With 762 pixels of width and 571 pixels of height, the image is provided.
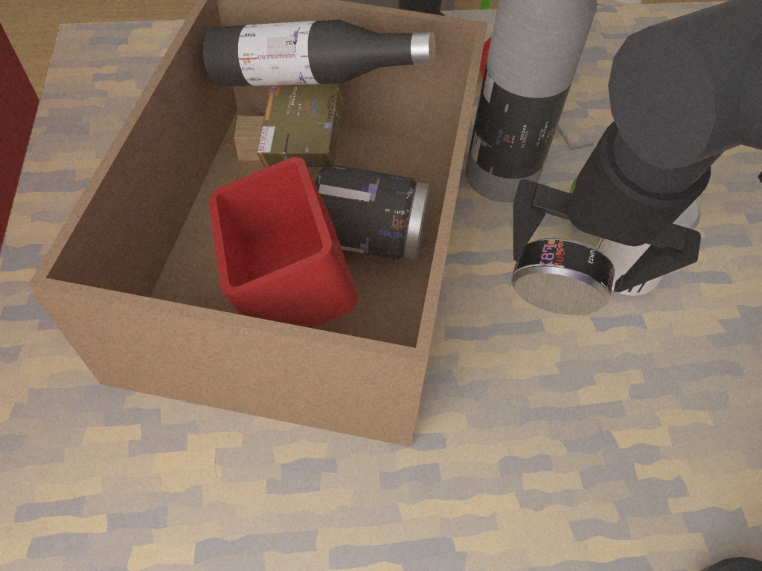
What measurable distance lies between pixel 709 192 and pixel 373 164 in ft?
1.319

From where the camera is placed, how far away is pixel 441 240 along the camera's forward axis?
0.529 meters

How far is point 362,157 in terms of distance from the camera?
805 millimetres

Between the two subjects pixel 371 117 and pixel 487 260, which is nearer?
pixel 487 260

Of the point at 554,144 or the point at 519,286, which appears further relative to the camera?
the point at 554,144

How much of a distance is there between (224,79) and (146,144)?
0.122m

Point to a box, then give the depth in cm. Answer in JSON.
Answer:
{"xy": [301, 124], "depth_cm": 67.9}

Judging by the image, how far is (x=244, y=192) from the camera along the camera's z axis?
0.621 m

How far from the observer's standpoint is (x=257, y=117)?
2.572ft

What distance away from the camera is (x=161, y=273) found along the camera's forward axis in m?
0.703

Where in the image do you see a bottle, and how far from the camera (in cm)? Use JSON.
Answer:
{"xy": [307, 53], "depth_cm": 64.4}

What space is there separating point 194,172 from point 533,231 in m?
0.406

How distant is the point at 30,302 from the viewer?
68.2 centimetres

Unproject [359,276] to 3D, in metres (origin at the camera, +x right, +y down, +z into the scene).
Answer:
(-0.023, -0.010, 0.710)

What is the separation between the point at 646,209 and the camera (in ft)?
1.336

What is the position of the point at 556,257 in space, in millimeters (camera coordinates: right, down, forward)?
(146, -23, 553)

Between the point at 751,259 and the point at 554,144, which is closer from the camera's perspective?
the point at 751,259

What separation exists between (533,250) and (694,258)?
0.131 meters

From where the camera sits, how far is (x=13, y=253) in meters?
0.715
